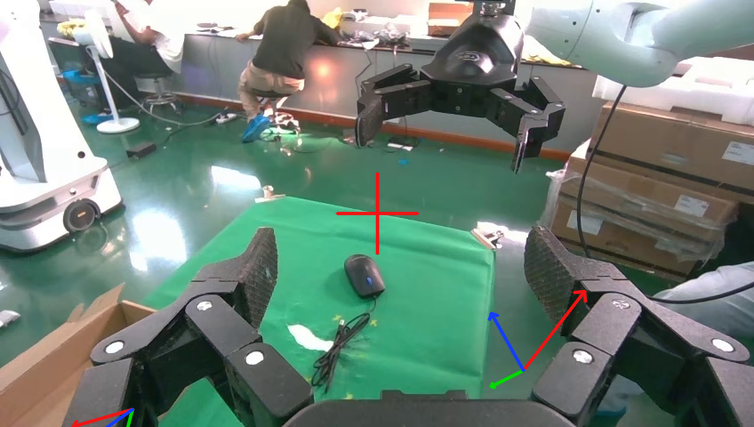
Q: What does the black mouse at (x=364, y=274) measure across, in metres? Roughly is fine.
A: ~0.06 m
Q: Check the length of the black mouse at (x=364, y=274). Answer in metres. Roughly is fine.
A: ~0.09 m
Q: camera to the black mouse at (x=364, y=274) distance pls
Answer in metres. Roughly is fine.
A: ~0.72 m
